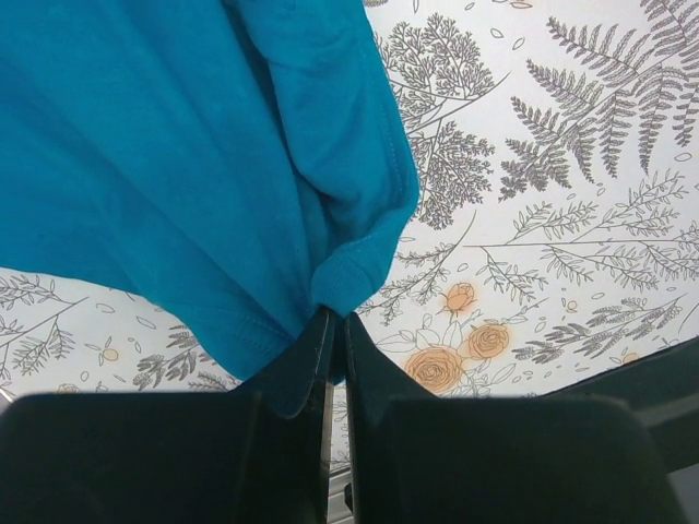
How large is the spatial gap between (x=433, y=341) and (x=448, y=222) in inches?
3.14

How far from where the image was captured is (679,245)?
255 mm

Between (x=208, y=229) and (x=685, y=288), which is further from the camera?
(x=685, y=288)

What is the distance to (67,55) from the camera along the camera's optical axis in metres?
0.190

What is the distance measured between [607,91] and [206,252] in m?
0.220

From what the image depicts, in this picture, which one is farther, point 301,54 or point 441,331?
point 441,331

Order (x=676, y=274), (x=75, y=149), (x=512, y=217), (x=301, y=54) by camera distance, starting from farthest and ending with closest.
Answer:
1. (x=676, y=274)
2. (x=512, y=217)
3. (x=75, y=149)
4. (x=301, y=54)

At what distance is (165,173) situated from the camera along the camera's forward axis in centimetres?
20.5

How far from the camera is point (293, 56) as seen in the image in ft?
0.604

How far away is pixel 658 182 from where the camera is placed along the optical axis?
0.238 meters

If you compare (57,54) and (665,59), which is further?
(665,59)

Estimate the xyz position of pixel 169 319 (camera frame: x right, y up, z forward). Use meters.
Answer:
(-0.104, -0.032, 0.259)

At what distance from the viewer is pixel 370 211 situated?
20.1 centimetres

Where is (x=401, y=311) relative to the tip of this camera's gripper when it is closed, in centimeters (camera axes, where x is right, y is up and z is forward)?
(3.9, -1.0, 11.5)

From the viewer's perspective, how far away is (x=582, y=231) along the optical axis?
249mm

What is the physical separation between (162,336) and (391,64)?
204 mm

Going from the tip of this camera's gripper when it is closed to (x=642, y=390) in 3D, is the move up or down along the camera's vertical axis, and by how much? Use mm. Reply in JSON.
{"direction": "down", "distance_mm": 70}

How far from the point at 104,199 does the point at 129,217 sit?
15mm

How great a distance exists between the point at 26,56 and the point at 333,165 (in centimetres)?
14.6

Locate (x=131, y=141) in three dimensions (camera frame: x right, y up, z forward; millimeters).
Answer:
(-99, 59, 201)

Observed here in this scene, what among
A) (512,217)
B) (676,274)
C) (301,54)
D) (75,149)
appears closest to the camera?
(301,54)

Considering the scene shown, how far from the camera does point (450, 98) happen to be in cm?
21.6

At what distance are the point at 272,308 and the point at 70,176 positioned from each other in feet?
0.391

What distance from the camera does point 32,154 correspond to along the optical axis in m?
0.206

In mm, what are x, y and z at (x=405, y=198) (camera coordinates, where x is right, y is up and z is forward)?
(31, 32, 202)

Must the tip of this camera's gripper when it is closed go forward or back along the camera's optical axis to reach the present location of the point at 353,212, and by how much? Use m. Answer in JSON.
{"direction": "forward", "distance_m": 0.051}

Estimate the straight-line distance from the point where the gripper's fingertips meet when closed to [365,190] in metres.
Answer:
0.072
